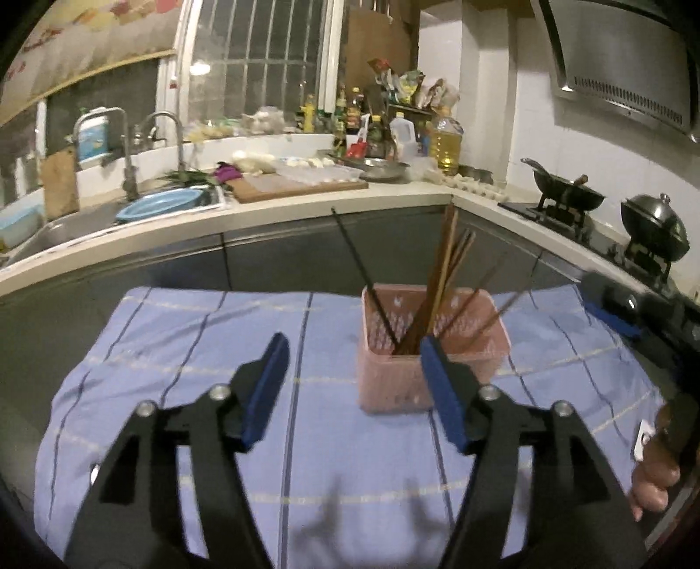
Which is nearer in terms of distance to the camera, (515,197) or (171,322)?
(171,322)

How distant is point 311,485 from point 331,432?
0.07m

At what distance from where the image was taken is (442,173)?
994mm

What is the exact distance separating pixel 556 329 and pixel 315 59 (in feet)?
4.84

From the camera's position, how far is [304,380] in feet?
1.05

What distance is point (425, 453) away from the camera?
0.803 ft

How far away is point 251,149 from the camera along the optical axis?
94.0 cm

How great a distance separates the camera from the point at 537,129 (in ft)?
3.01

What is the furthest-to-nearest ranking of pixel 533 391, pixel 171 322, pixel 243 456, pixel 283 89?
1. pixel 283 89
2. pixel 171 322
3. pixel 533 391
4. pixel 243 456

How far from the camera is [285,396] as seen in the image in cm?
29.4

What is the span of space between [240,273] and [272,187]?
0.809 ft

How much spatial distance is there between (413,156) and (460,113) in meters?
0.38

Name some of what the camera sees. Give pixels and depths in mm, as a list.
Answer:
- blue cloth [306, 459]: 230 mm
- pink basket [393, 385]: 257 mm

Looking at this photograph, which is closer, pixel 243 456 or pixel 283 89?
pixel 243 456

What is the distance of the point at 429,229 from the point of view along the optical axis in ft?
2.99

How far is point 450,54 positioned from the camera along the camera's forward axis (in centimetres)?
91.3

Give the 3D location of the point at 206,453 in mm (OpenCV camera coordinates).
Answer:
(-37, 45, 50)

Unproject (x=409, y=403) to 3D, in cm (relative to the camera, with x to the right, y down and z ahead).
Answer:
(6.4, 14.4, 28.0)
